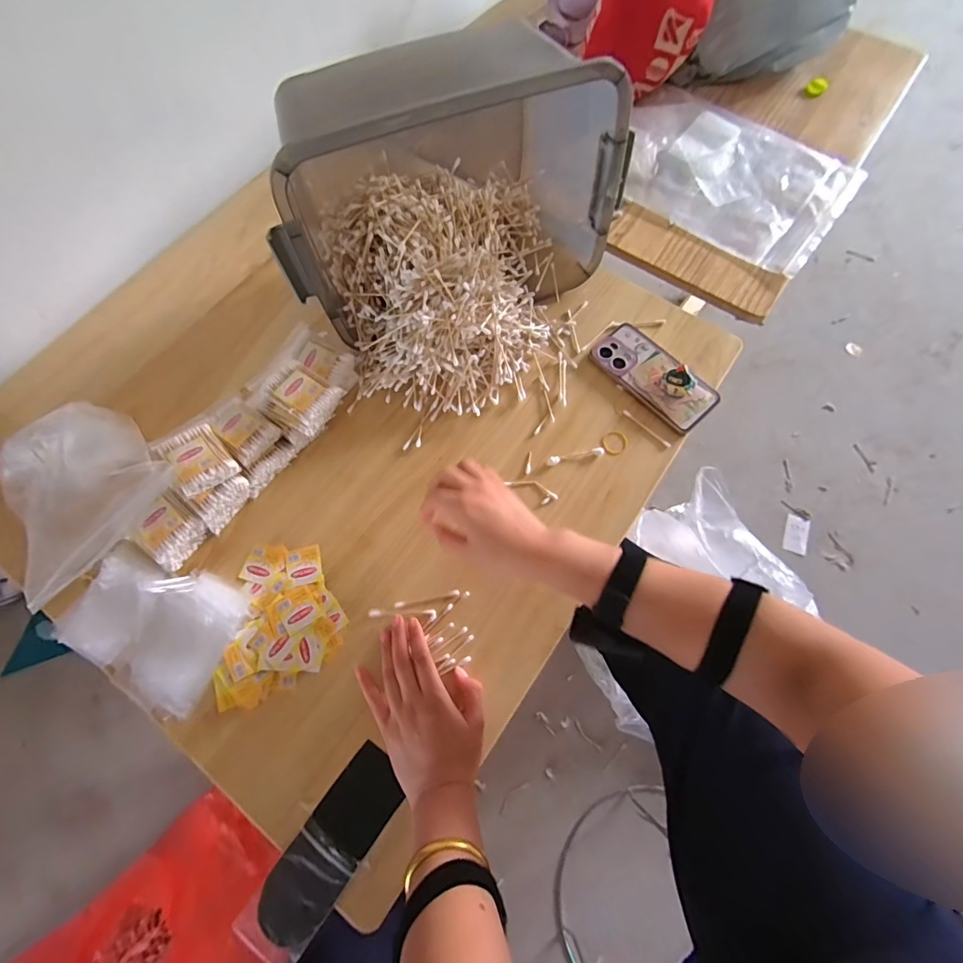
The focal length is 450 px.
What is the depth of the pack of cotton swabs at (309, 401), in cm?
52.9
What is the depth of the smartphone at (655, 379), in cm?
57.8
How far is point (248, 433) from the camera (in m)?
0.520
